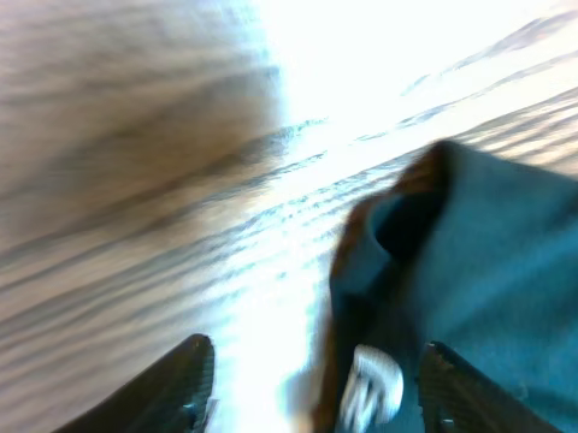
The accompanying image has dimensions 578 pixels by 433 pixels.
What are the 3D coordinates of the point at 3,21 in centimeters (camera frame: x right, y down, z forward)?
(-6.7, -4.6, 9.7)

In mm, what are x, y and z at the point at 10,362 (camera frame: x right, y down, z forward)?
(-82, 43, 122)

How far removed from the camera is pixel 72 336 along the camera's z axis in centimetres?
12.2

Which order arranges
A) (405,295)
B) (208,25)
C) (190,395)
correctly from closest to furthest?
(190,395) → (208,25) → (405,295)

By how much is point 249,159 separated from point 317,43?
0.121 ft

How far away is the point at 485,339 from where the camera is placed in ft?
0.41

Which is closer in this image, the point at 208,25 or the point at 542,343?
the point at 208,25

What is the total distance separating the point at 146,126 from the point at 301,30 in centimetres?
4.9

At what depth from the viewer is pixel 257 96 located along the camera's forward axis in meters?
0.11

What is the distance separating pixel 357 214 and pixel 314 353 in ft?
0.17

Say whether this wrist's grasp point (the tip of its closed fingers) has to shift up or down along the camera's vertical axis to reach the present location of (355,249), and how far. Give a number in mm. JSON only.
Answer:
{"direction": "up", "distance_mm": 23}

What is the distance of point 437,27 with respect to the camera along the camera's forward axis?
110mm

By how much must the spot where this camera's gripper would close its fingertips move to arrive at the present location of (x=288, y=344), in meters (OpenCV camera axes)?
(-0.007, 0.010, 0.038)

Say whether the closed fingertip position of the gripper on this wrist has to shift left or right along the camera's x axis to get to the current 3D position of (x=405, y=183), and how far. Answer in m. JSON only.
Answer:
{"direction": "right", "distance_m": 0.031}

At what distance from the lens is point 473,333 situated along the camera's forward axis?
0.12m

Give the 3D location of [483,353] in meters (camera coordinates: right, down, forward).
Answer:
(0.066, 0.046, 0.127)

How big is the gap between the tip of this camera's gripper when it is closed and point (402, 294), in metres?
0.04

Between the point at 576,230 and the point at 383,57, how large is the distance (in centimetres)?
8.7

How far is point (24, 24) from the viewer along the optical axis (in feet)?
0.32

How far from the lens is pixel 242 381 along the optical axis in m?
0.14

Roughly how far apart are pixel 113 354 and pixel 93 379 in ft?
0.04

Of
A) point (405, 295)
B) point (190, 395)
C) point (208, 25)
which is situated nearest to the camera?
point (190, 395)

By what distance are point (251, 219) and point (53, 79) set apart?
6.1 cm

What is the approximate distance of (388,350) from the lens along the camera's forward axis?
0.410 ft

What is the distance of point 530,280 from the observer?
125 millimetres

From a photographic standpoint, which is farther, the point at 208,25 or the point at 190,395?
the point at 208,25
